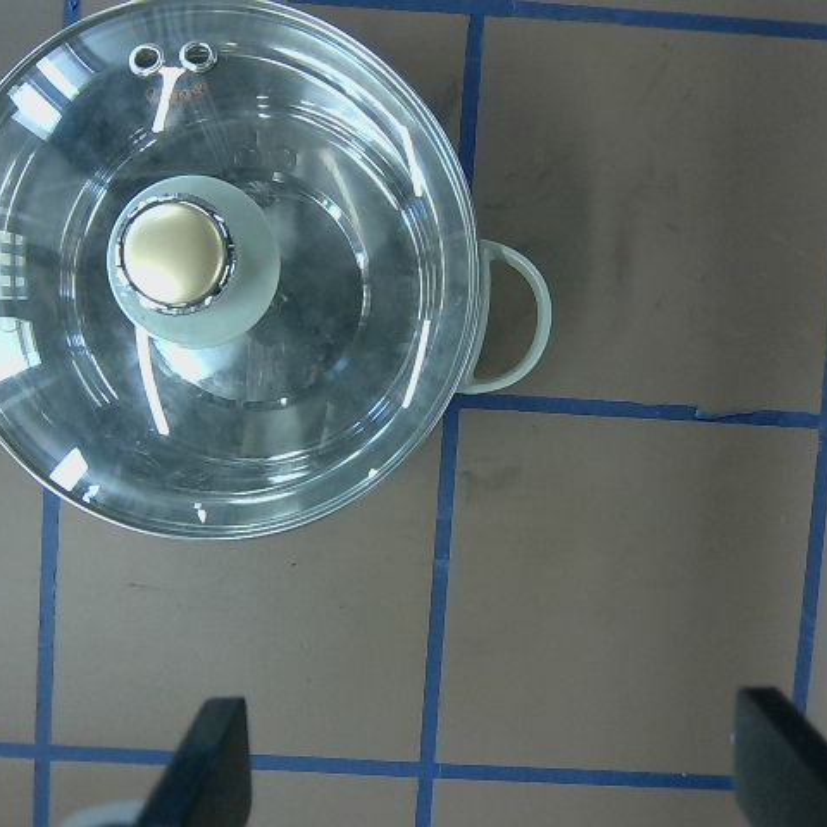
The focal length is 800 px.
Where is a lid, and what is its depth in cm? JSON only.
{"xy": [336, 345], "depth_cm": 45.0}
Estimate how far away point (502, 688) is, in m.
0.508
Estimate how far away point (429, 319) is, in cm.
37.9
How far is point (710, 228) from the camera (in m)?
0.490
